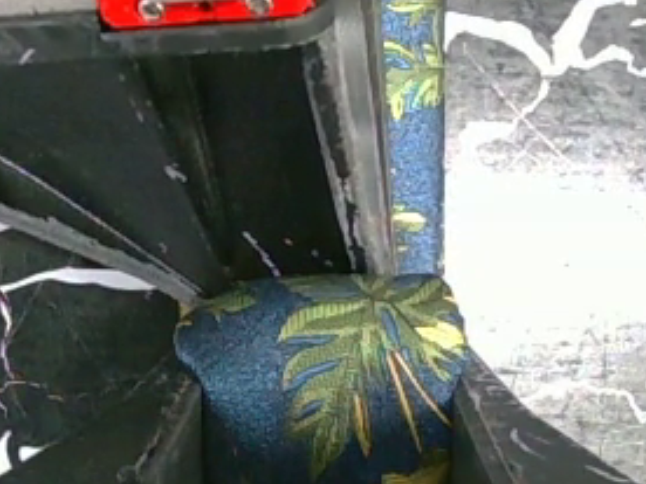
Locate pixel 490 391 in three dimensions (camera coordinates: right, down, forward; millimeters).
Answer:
(22, 19, 118)

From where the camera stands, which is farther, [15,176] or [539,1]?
[539,1]

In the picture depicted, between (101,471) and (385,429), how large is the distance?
4.5cm

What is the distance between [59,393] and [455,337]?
77 millimetres

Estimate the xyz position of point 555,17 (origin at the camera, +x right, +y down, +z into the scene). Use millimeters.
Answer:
(46, -44, 178)

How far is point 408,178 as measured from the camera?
16.2 centimetres

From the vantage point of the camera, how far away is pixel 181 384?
11.7cm

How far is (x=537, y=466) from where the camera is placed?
9.1 centimetres

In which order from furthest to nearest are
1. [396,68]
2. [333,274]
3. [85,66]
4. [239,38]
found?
1. [396,68]
2. [333,274]
3. [85,66]
4. [239,38]

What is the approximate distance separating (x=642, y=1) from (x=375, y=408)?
0.350ft

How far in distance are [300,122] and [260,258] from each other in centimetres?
2.6

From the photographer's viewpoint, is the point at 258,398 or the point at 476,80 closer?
the point at 258,398

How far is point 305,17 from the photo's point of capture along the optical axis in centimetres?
8.8

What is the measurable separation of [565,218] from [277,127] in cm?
8.3

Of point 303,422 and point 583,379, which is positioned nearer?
point 303,422

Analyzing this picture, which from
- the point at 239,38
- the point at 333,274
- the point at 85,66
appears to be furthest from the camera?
the point at 333,274

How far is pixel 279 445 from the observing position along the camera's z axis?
12.2 centimetres

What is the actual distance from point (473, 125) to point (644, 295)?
0.05 m

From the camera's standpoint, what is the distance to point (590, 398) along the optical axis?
17.5cm

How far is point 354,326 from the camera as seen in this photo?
12.7cm

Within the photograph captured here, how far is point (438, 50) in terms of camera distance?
0.17 meters

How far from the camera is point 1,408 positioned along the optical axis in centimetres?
16.5

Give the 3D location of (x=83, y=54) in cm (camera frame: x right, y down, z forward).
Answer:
(-2.4, -1.9, 9.2)
